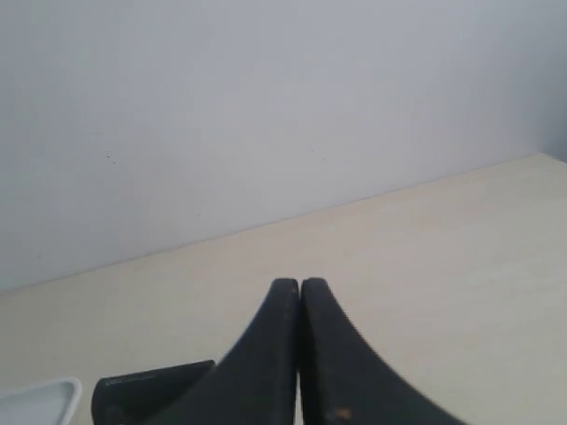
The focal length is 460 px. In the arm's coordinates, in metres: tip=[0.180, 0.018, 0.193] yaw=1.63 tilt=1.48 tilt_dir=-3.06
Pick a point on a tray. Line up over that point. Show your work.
Tray: pixel (37, 403)
Where the gripper would land: below the image
Gap right in the image: about -0.306 m
Gap up in the image: about 0.213 m
Image right, in the arm's axes = (cos(yaw), sin(yaw)) = (cos(1.63), sin(1.63)) = (-0.059, 0.998)
Image up, in the arm's axes = (-sin(yaw), cos(yaw)) = (-0.998, -0.059)
Move = gap right * image right + gap up * image up = -0.306 * (-0.059, 0.998) + 0.213 * (-0.998, -0.059) = (-0.195, -0.318) m
Goal = tip + move = (0.180, 0.018) + (-0.195, -0.318) = (-0.015, -0.300) m
Distance to move = sqrt((-0.195)^2 + (-0.318)^2) = 0.373 m
Lined up to begin with (within 0.02 m)? 0.373 >= 0.02, so no
